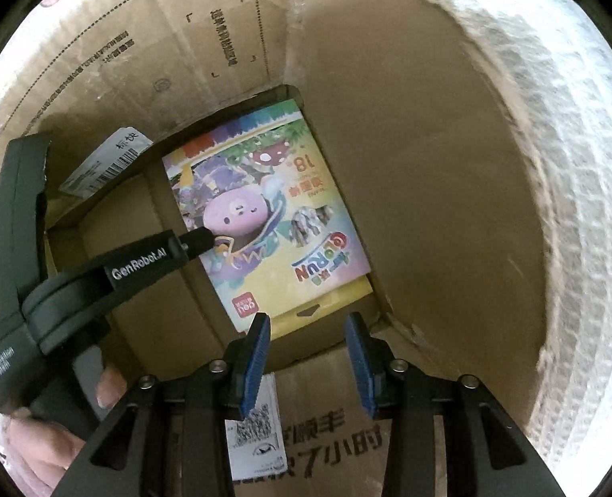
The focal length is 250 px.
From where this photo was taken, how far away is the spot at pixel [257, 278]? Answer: 21.3cm or so.
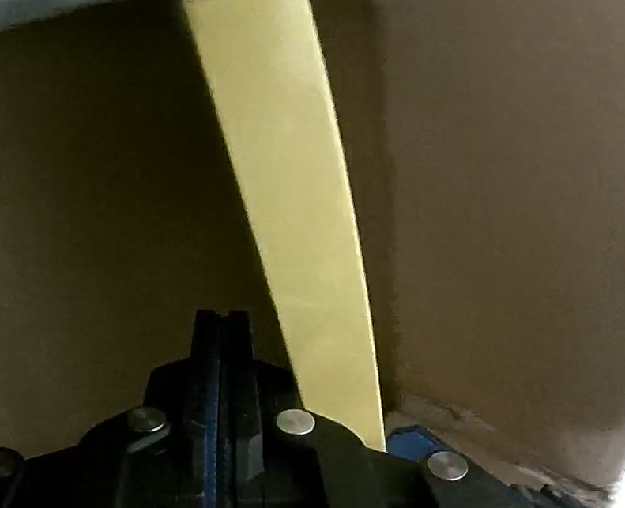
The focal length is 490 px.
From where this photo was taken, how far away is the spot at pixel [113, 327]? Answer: 17.5cm or so.
